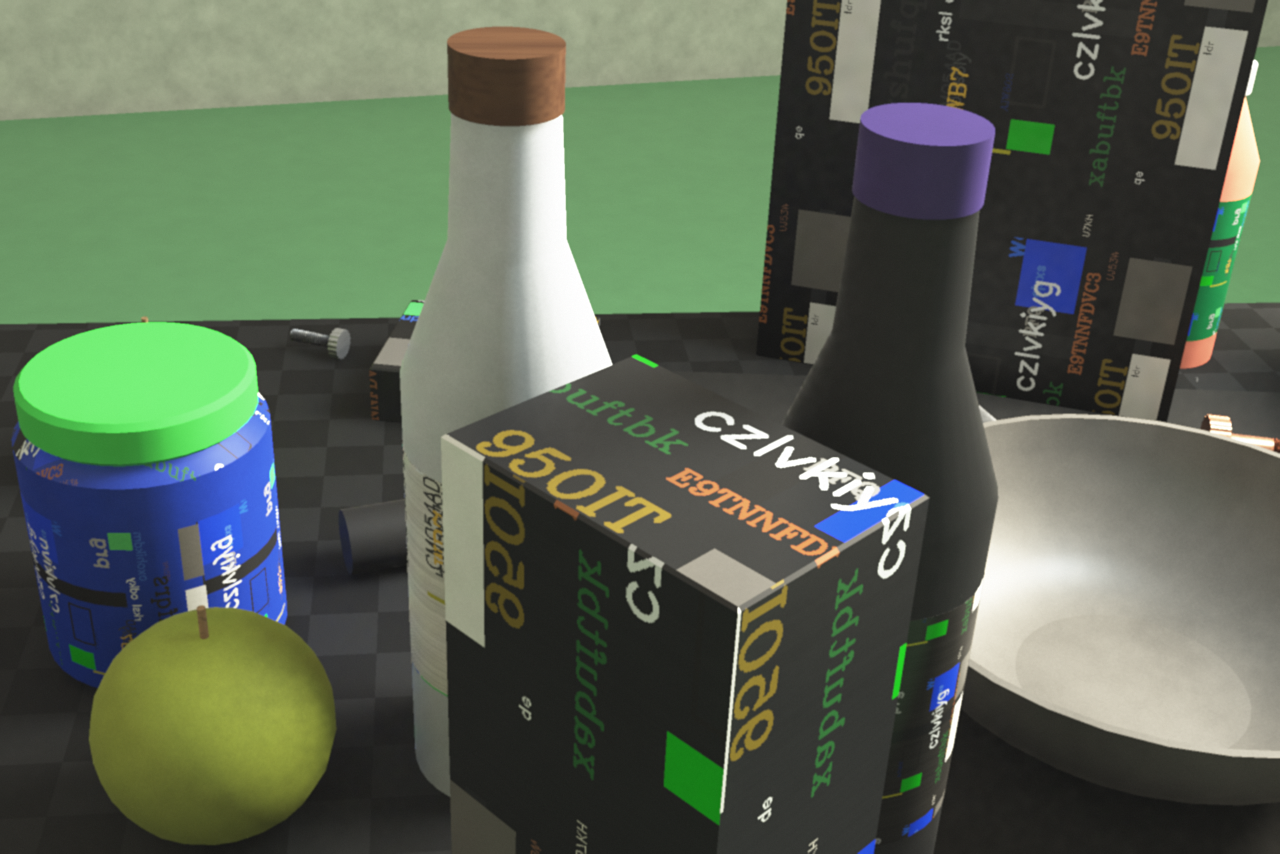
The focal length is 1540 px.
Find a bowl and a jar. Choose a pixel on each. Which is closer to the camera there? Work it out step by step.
Bowl: pixel (1133, 607), depth: about 57.5 cm
Jar: pixel (145, 485), depth: about 47.0 cm
Compare the depths: 47.0 < 57.5
Closer: jar
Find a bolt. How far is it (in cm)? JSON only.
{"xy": [331, 342], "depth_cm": 72.7}
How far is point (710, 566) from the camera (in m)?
0.30
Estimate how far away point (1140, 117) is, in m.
0.65
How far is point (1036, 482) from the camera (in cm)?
59.5
